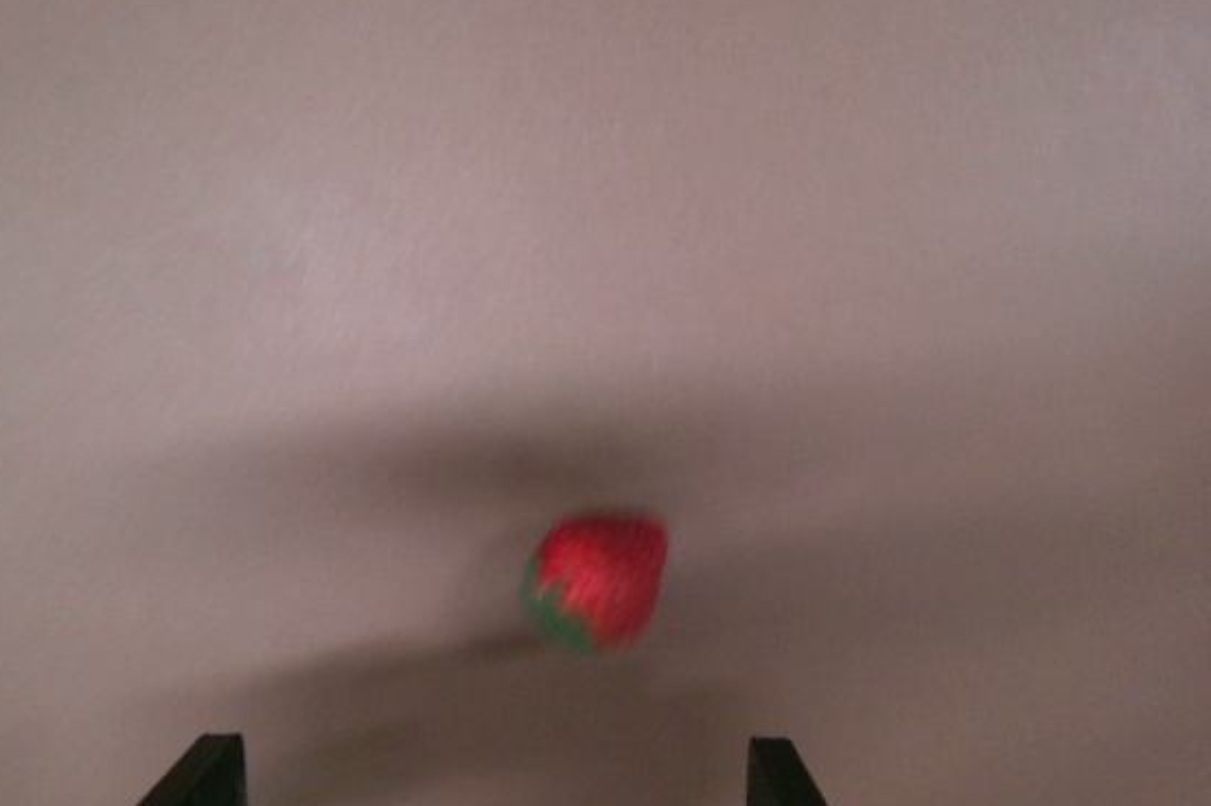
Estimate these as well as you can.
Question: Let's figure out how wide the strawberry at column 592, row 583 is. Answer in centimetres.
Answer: ~3.2 centimetres

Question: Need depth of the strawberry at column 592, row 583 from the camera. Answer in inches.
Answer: ~7.7 inches

